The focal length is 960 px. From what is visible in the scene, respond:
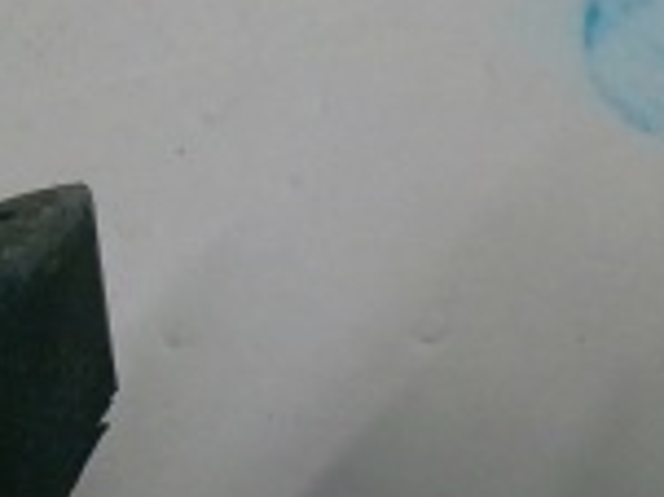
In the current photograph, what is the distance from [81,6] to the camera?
177mm

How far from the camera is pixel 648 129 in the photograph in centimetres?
13.9

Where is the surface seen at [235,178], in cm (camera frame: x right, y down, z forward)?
(-1.5, -1.1, 15.0)

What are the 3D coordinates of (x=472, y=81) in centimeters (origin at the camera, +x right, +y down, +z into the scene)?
(2.2, -2.6, 15.0)

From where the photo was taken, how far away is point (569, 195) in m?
0.136

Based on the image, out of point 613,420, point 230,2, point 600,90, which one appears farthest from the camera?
point 230,2

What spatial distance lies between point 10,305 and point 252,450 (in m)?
0.050

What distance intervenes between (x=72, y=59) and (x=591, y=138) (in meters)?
0.090

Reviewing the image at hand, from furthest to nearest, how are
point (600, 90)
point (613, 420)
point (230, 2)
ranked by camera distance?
1. point (230, 2)
2. point (600, 90)
3. point (613, 420)

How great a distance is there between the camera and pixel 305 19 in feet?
0.539

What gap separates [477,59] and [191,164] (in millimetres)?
48

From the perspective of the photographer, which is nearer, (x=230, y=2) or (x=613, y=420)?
(x=613, y=420)

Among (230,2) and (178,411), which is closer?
(178,411)

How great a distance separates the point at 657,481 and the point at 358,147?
67 mm

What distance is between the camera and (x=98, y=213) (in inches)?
5.95

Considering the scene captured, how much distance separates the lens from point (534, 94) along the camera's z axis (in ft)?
0.481

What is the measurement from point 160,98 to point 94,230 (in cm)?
6.2

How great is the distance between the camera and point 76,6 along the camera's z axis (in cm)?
17.7

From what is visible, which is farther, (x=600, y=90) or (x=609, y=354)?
(x=600, y=90)

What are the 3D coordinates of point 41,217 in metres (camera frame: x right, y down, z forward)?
(-0.028, -0.003, 0.096)

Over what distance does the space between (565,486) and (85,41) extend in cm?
11.3

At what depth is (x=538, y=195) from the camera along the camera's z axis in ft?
0.449

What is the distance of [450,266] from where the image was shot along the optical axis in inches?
5.26
